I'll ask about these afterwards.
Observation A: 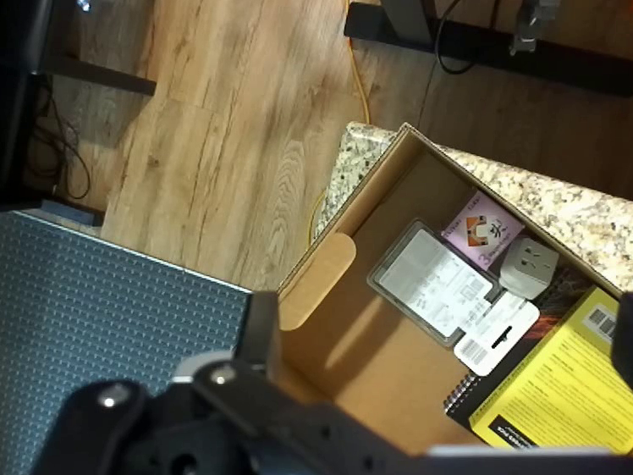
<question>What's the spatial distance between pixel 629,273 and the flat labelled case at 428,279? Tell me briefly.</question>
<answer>Roughly 22.0 cm in a straight line.</answer>
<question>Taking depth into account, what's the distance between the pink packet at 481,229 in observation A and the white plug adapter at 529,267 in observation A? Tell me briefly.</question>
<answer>Somewhere around 6.6 cm.</answer>
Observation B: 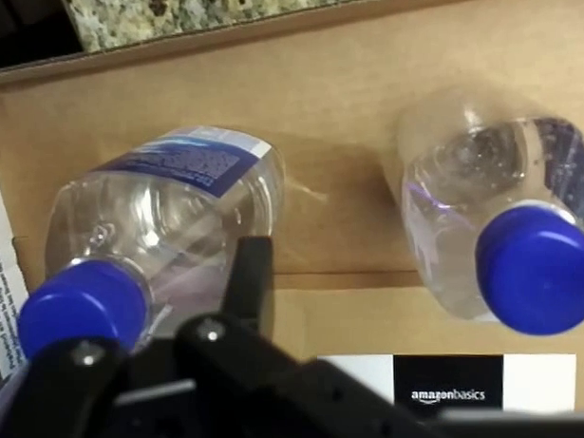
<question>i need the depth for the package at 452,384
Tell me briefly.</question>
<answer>35.0 cm from the camera.</answer>
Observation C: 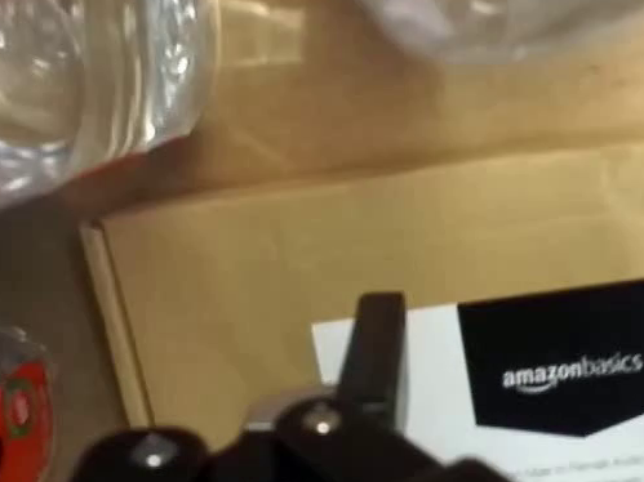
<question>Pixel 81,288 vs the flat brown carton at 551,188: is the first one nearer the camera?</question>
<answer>No.</answer>
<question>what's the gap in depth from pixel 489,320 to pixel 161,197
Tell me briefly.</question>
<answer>by 3.6 cm</answer>
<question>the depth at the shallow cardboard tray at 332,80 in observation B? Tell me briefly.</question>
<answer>Maybe 34.2 cm.</answer>
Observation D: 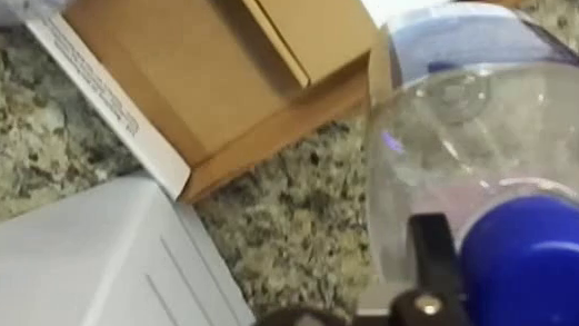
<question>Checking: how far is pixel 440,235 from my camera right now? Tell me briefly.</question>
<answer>Roughly 15.3 cm.</answer>
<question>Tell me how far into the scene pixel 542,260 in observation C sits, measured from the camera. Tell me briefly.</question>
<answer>Around 23.6 cm.</answer>
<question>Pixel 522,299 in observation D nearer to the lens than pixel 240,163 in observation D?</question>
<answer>Yes.</answer>
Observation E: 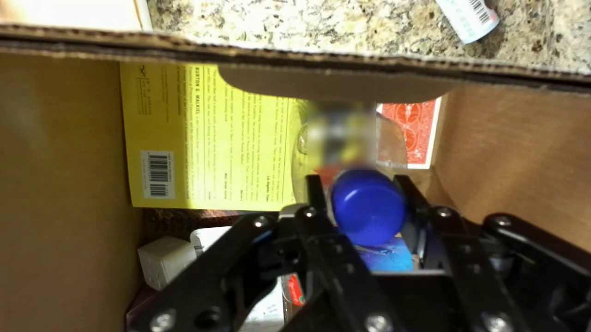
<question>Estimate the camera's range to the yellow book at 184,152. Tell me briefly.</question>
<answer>30.3 cm or so.</answer>
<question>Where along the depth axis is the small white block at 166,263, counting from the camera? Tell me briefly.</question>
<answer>Its depth is about 31.8 cm.</answer>
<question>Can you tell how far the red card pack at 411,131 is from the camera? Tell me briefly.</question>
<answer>34.5 cm, roughly.</answer>
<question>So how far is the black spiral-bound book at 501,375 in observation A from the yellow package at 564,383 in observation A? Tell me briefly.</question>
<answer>Approximately 6.7 cm.</answer>
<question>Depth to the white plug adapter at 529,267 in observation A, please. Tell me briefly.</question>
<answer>Somewhere near 64.5 cm.</answer>
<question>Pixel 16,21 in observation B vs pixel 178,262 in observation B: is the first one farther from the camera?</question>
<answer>Yes.</answer>
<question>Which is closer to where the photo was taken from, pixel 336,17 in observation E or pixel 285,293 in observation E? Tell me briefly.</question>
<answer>I'd say pixel 336,17 in observation E.</answer>
